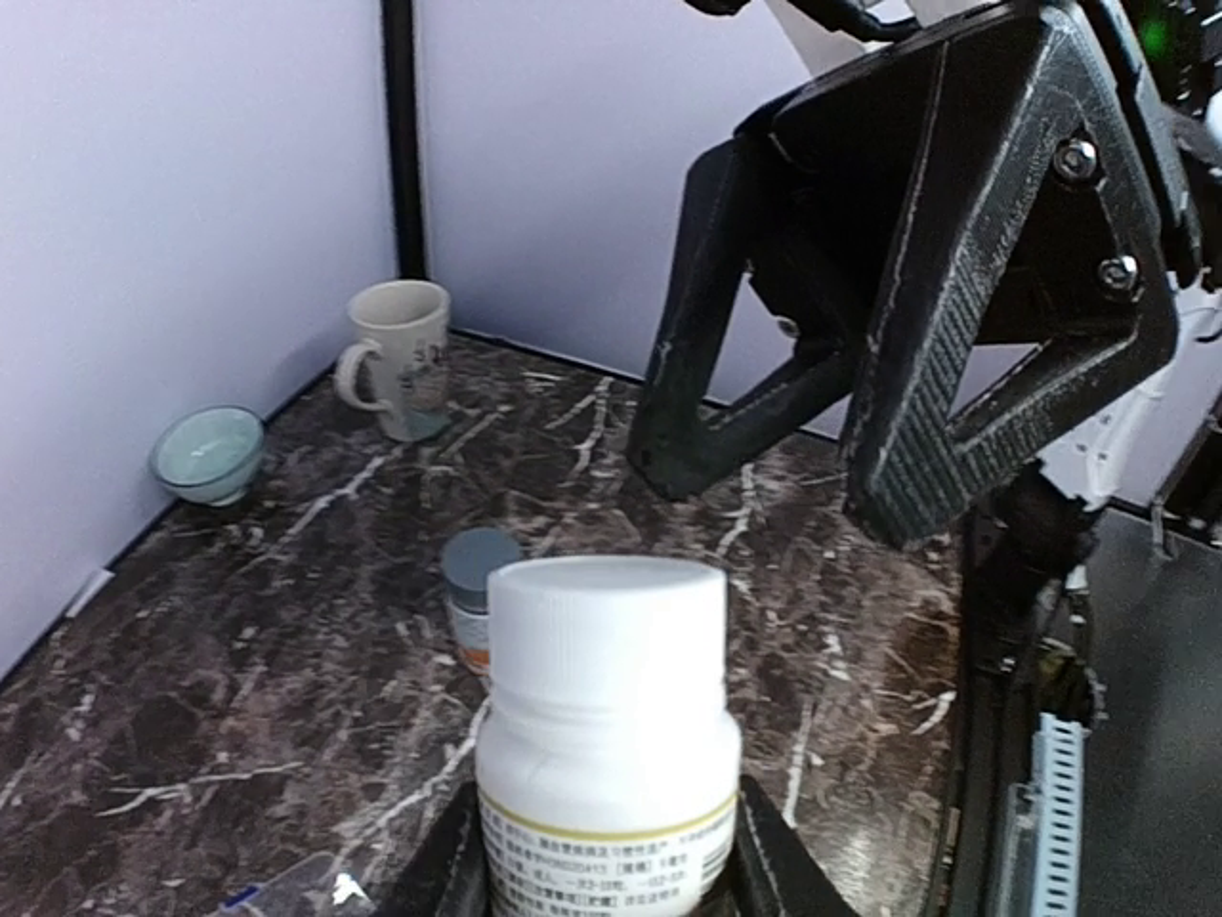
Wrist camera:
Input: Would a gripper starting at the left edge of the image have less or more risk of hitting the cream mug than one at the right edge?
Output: more
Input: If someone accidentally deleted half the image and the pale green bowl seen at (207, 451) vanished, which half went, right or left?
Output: left
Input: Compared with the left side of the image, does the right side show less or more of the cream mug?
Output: less
